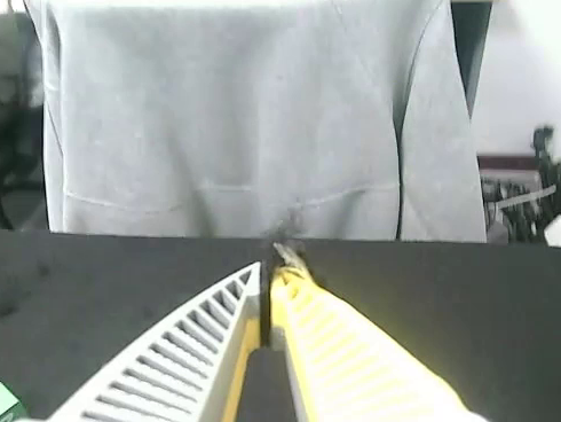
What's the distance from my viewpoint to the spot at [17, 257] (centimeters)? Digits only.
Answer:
60.7
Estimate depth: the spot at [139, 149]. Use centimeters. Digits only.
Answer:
67.8
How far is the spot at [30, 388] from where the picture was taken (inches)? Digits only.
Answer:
18.5
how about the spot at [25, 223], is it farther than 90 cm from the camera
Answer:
yes
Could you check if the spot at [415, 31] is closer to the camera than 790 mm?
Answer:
yes
